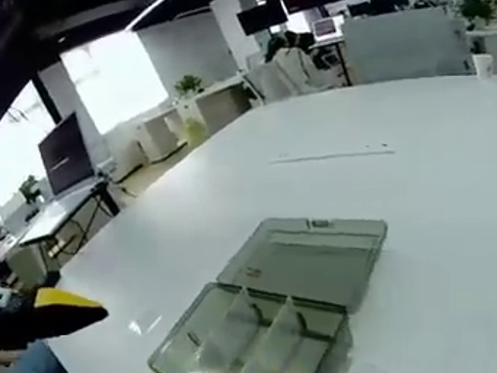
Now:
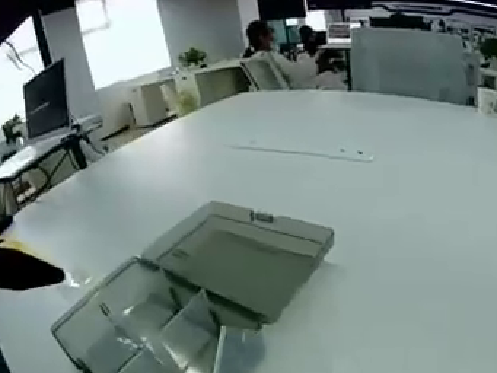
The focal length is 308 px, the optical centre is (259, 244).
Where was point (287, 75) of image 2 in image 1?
[294, 81]
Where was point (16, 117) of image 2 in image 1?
[31, 177]
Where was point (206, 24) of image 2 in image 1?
[193, 49]
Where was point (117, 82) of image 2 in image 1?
[120, 123]
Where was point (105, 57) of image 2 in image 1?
[103, 102]
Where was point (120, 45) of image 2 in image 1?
[115, 88]
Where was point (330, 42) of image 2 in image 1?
[318, 41]
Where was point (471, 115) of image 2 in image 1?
[474, 84]
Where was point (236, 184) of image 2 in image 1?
[280, 198]
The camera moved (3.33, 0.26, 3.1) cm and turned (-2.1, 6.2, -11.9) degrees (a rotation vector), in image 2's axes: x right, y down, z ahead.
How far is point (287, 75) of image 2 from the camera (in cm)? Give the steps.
Match in image 1: (294, 81)
Lens distortion: too large to triangulate
Estimated depth ≈ 191.6 cm
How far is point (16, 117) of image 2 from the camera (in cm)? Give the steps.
Match in image 1: (31, 177)
Lens distortion: too large to triangulate
Estimated depth ≈ 206.7 cm
